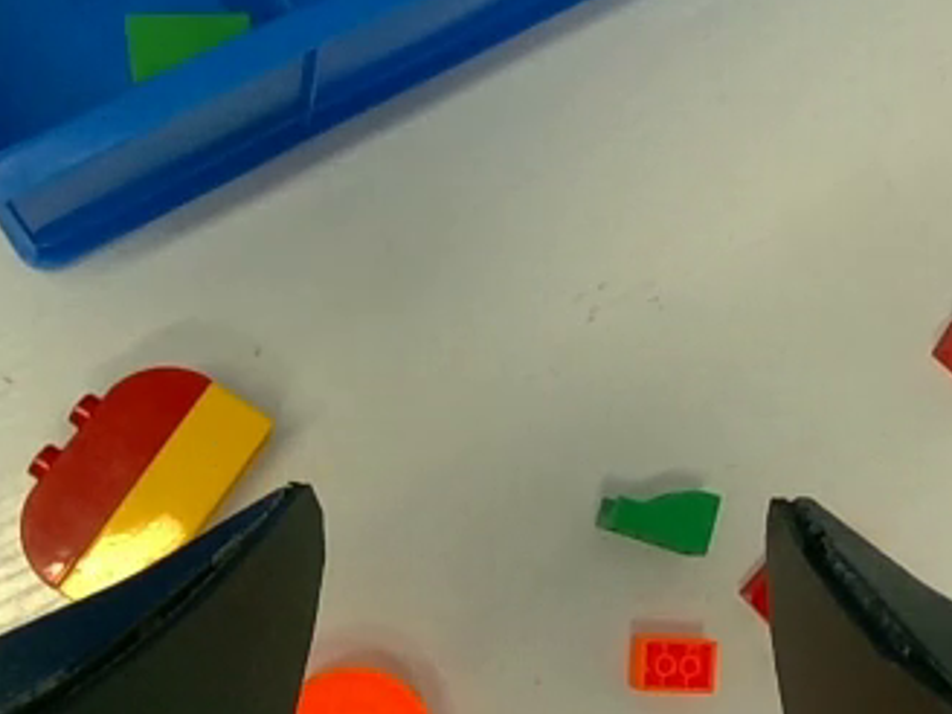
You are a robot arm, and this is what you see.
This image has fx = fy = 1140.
left or right the red-and-yellow block at x=161, y=445 ... left
range to the red-and-yellow block at x=161, y=445 ... 28.8 centimeters
